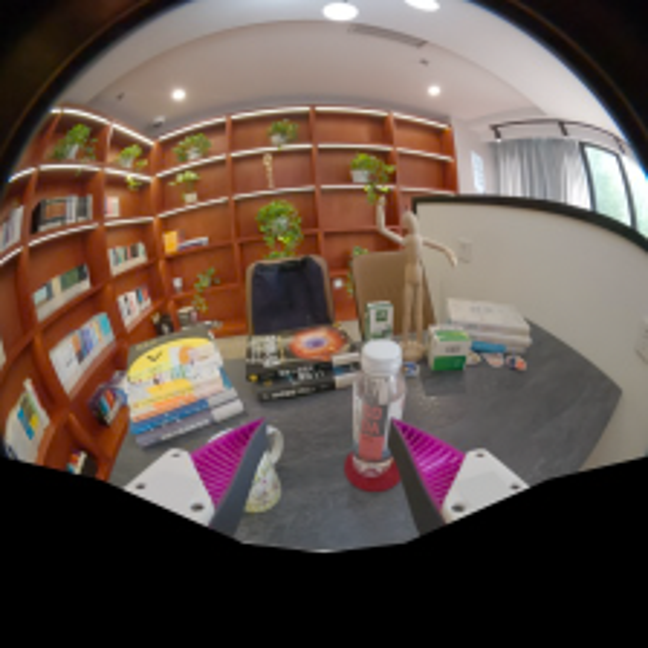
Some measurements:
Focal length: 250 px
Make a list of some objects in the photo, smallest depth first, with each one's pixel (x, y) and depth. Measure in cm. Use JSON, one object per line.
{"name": "white floral mug", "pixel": [264, 493], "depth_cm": 24.4}
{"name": "red round coaster", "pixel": [389, 478], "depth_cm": 28.9}
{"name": "book", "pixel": [296, 383], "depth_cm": 47.0}
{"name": "wooden mannequin figure", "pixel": [412, 241], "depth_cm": 47.2}
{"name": "green and white box", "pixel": [449, 348], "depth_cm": 48.1}
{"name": "green and white box", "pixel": [377, 313], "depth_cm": 52.6}
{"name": "book", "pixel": [282, 354], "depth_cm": 53.3}
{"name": "chair", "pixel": [296, 293], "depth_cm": 106.1}
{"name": "chair", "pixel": [374, 276], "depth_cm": 112.1}
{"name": "green potted plant", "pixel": [198, 146], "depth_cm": 167.7}
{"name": "green potted plant", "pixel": [284, 131], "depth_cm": 181.2}
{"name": "green potted plant", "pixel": [189, 180], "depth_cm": 186.9}
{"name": "green potted plant", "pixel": [365, 169], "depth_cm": 203.2}
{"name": "green potted plant", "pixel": [279, 224], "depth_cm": 205.2}
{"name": "green potted plant", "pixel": [206, 279], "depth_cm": 230.9}

